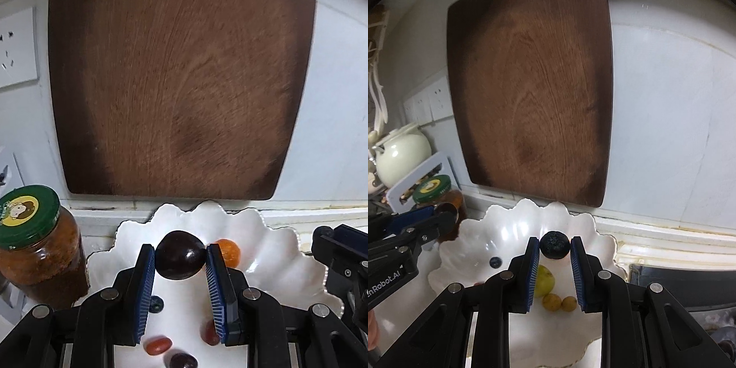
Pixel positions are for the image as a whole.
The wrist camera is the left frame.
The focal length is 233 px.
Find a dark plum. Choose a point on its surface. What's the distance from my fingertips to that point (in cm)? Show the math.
Where the fingertips would meet: at (179, 251), depth ≈ 13.1 cm
Dark plum: at (180, 256), depth ≈ 11.8 cm
Ahead = object depth - fingertip depth = 11.8 - 13.1 = -1.3 cm
Right of the fingertips ≈ 0.0 cm
Down from the fingertips ≈ -0.1 cm
Straight-line distance = √(ahead² + right² + down²) = √((-1.3)² + 0.0² + (-0.1)²) = 1.3 cm
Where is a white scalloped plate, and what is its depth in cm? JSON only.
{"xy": [281, 267], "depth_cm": 28.1}
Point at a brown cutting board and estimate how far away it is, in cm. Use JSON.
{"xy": [182, 63], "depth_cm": 19.3}
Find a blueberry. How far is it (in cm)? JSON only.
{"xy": [156, 304], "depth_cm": 24.8}
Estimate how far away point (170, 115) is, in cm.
22.4
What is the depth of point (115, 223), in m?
0.334
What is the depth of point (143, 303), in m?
0.080
